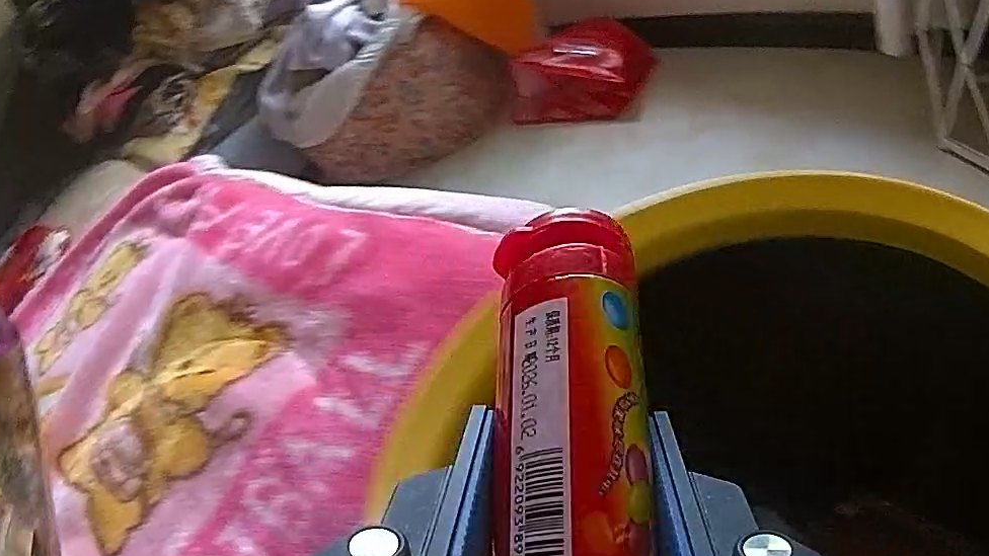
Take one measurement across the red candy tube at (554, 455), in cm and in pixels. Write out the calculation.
Physical size ≈ 2.7 cm
Edge pixels: (493, 456), (649, 454)
Size in pixels = √((649 − 493)² + (456 − 454)²) = 156 px
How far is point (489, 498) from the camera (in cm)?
10.1
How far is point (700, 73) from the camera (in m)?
1.417
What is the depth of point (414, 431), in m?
0.213
